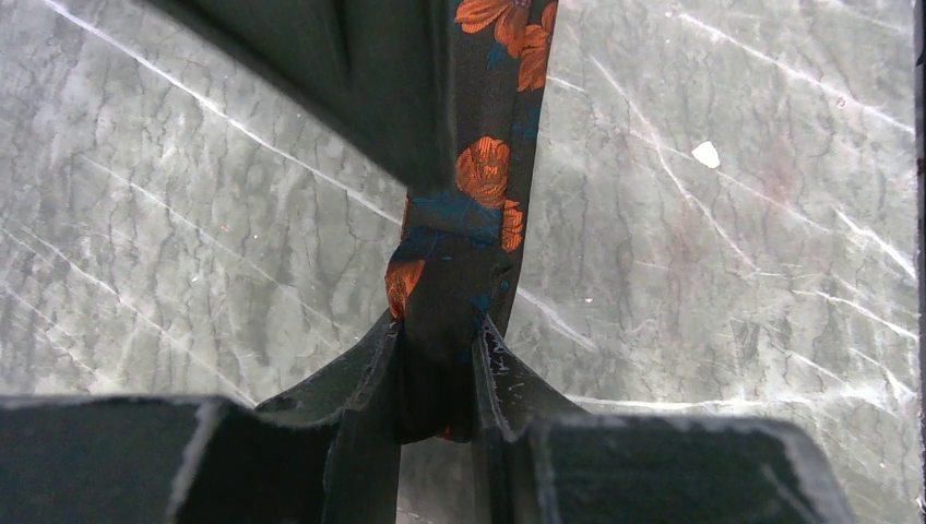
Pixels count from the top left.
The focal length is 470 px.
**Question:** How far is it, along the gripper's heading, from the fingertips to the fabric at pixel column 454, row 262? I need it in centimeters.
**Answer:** 1.5 centimeters

